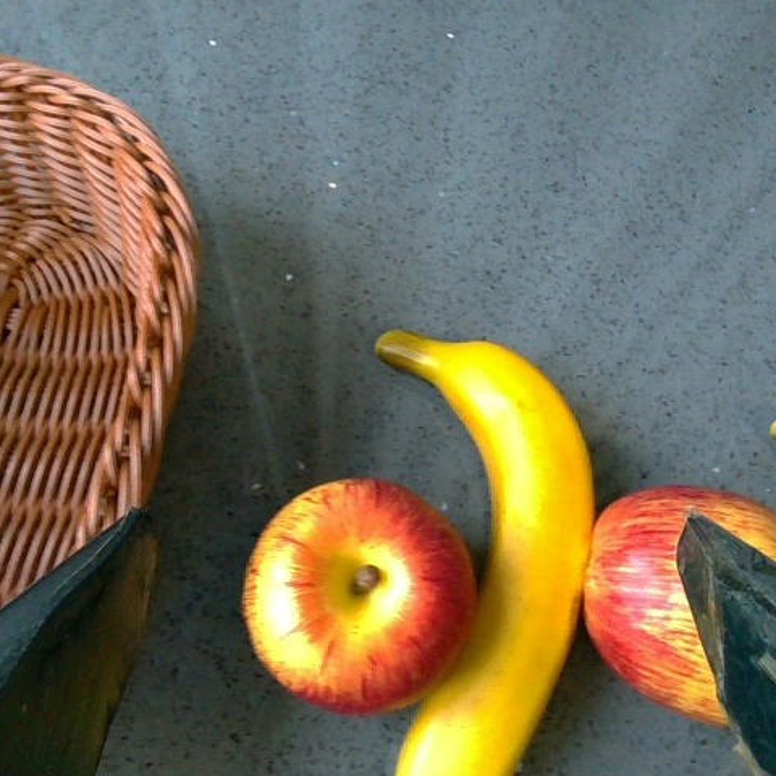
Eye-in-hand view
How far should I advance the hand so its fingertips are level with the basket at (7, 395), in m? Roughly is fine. 0.15 metres
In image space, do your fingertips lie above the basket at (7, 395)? no
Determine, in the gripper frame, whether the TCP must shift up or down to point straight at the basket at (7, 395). down
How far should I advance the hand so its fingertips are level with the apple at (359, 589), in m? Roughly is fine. 0.06 metres
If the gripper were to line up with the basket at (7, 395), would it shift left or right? left
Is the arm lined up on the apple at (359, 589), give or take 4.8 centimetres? no
